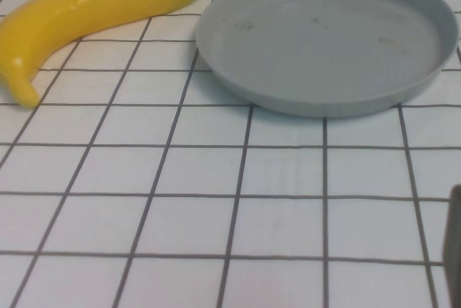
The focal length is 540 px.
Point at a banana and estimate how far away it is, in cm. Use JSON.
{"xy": [88, 2], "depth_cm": 41.3}
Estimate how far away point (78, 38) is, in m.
0.44
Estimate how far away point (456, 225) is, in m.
0.11
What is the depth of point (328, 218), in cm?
29.1
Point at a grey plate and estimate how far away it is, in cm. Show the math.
Position in the image: (325, 35)
Edge pixels: (196, 41), (457, 41)
Apparent size = 457 - 196 = 261 px
Physical size ≈ 18.9 cm
Depth = focal length × physical size / apparent size = 540 × 18.9 / 261 = 39.1 cm
